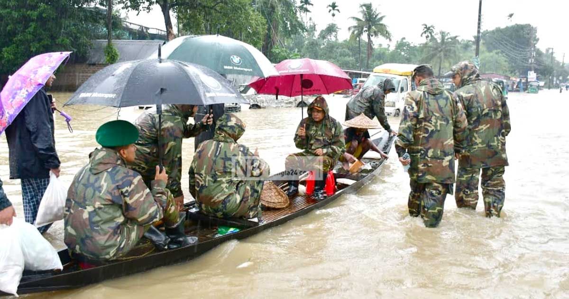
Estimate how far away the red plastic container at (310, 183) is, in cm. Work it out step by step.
Opposite edges: (311, 171), (309, 195)
True size: about 36.7 cm
Size in pixels = sqrt((311 - 309)^2 + (195 - 171)^2) = 24 px
Focal length: about 440 px
Depth = focal length * true size / size in pixels = 440 * 36.7 / 24 = 672.8 cm
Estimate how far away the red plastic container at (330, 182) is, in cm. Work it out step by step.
Opposite edges: (327, 172), (331, 195)
True size: about 35.3 cm
Size in pixels = sqrt((331 - 327)^2 + (195 - 172)^2) = 23 px
Depth = focal length * true size / size in pixels = 440 * 35.3 / 23 = 675.3 cm
